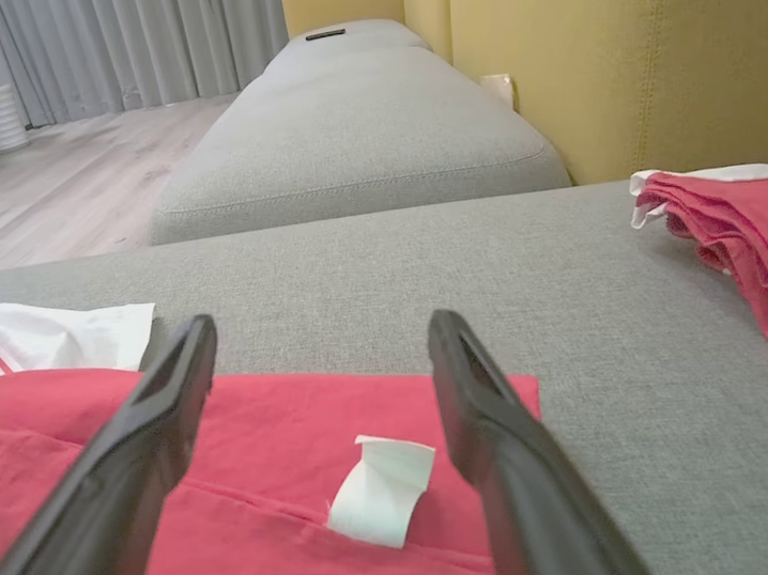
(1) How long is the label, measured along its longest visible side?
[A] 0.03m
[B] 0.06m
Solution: A
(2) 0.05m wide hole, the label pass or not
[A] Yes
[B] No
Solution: A
